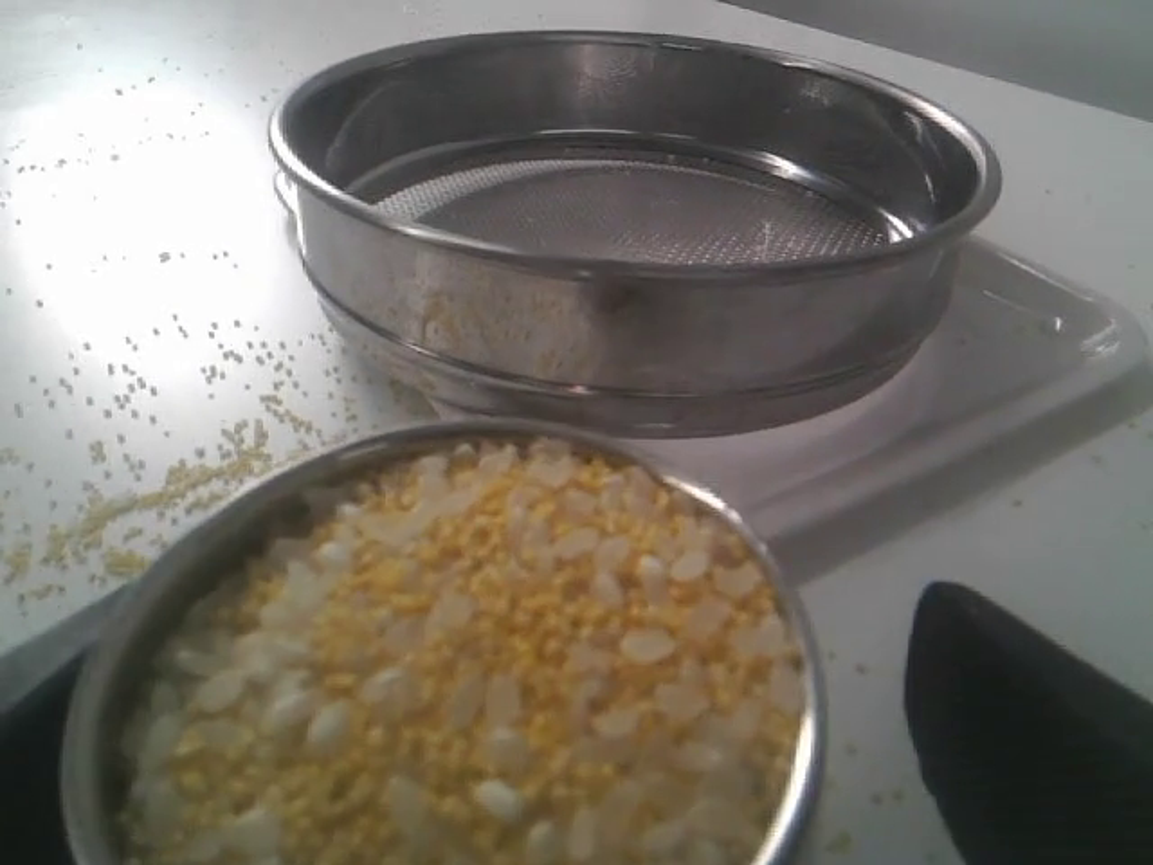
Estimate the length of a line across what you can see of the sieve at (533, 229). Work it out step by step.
True span: about 17.2 cm
Edge pixels: (297, 217), (955, 251)
Span in the image = sqrt((955 - 297)^2 + (251 - 217)^2) = 659 px
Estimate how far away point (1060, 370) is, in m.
0.26
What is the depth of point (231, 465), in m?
0.23
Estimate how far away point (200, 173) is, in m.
0.39
